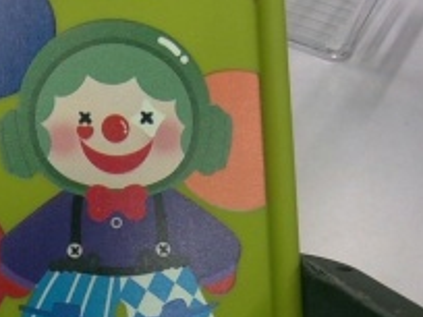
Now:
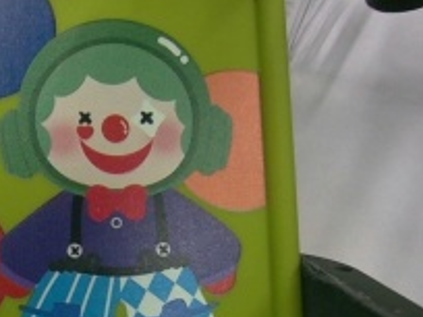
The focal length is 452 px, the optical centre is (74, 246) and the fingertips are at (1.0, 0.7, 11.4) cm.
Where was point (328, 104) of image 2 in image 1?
[388, 101]
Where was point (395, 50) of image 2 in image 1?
out of view
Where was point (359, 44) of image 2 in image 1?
[420, 42]
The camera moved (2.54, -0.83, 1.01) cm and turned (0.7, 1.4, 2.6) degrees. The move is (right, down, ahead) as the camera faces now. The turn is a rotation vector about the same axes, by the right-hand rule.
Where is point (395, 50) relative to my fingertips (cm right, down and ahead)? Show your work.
Same point in image 1: out of view, so can't triangulate
Depth by eye ≈ 24.7 cm
Right of the camera ≈ 17.7 cm
Down from the camera ≈ -10.9 cm
From the fingertips = (right, down, depth) - fingertips = (17.7, -10.9, 24.7) - (1.0, 0.7, 11.4) = (16.7, -11.6, 13.3) cm
Is that point where the fingertips would close? no
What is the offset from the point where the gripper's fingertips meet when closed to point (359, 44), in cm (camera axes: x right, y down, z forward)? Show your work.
Same point in image 1: (420, 42)
Lens distortion: small
Without the rotation = (420, 42) rotated by (-0.7, -1.4, -2.6) degrees = (392, 37)
Disparity in x = 392 - 359 = 33 px
Pixels from centre = 392 - 74 = 318 px
Depth = (focal length · move right - pixels from centre · move ahead) / disparity = (452 · 2.54 - 318 · 1.01) / 33 = (1148.08 - 321.18) / 33 = 826.9 / 33 = 25.1 cm
Right of the camera ≈ 16.0 cm
Down from the camera ≈ -11.4 cm
From the fingertips = (right, down, depth) - fingertips = (16.0, -11.4, 25.1) - (1.0, 0.7, 11.4) = (15.0, -12.1, 13.7) cm
Is that point where the fingertips would close? no
